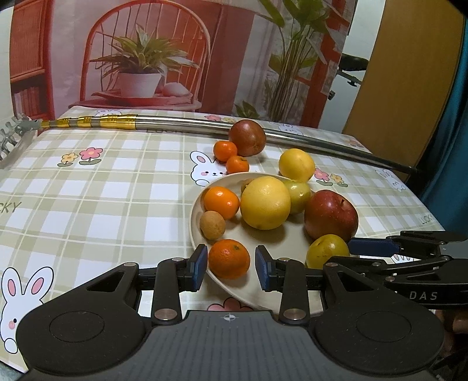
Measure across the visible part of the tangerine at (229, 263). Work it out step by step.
True size ≈ 3.3 cm
Edges: (229, 239), (229, 280)
Apparent size = 280 - 239 = 41 px
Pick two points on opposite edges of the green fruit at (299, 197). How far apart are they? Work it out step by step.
True size ≈ 3.9 cm
Edges: (296, 180), (302, 211)
Apparent size = √((302 - 296)² + (211 - 180)²) = 32 px
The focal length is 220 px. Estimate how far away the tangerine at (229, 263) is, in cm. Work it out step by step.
Distance from the camera = focal length · true size / apparent size = 220 · 3.3 / 41 = 17.7 cm
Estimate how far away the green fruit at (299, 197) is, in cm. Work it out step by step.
Distance from the camera = focal length · true size / apparent size = 220 · 3.9 / 32 = 26.8 cm
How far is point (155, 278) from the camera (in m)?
0.087
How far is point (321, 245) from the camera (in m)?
0.192
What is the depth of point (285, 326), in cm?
5.4
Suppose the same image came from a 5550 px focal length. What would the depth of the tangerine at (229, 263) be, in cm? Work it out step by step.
Distance from the camera = focal length · true size / apparent size = 5550 · 3.3 / 41 = 446.7 cm
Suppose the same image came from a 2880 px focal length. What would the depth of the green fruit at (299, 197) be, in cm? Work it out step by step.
Distance from the camera = focal length · true size / apparent size = 2880 · 3.9 / 32 = 351.0 cm
